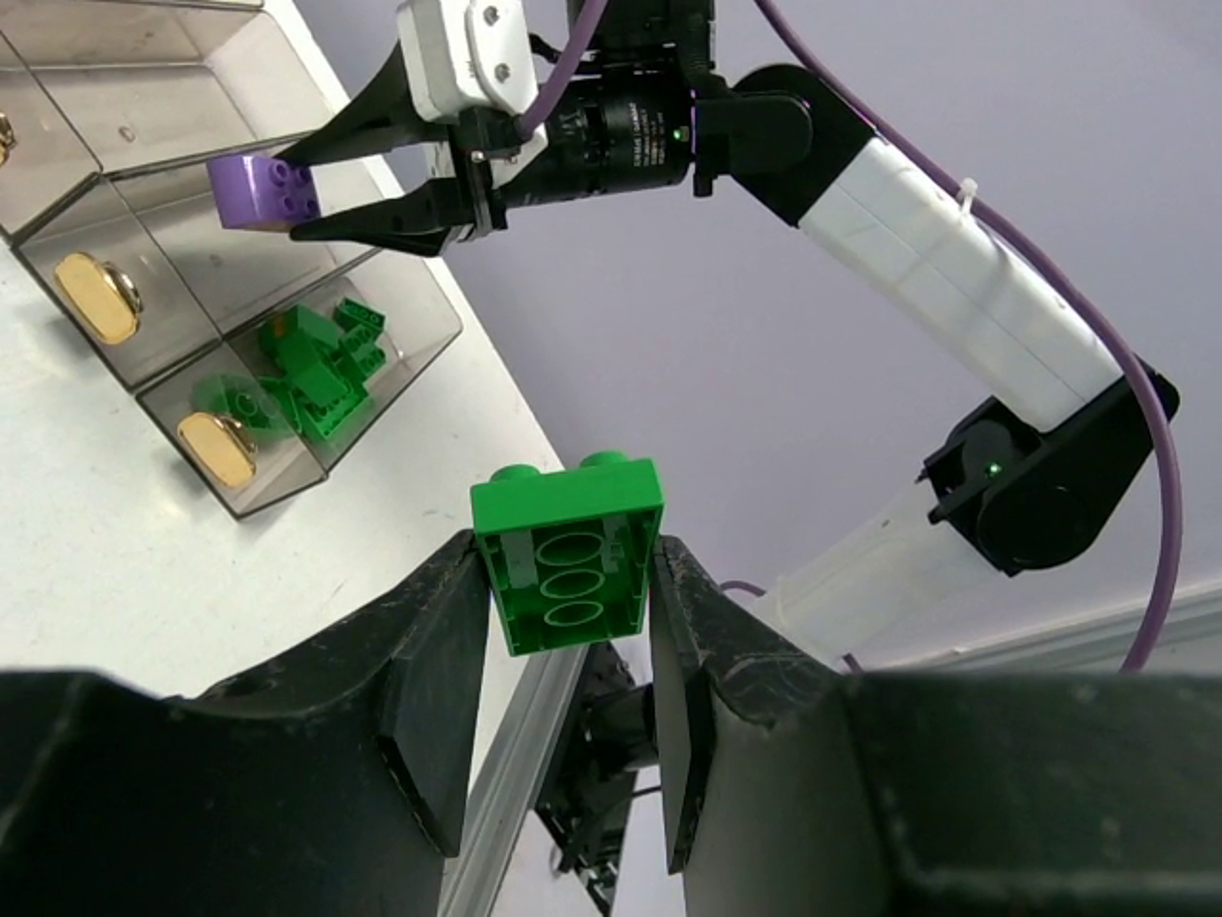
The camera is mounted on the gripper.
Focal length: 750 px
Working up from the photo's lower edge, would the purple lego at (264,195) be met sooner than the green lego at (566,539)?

no

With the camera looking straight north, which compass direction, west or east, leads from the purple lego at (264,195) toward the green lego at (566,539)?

east

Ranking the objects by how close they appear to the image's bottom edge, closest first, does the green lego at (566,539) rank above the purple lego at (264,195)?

yes

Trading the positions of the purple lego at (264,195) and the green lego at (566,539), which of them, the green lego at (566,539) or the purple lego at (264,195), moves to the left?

the green lego

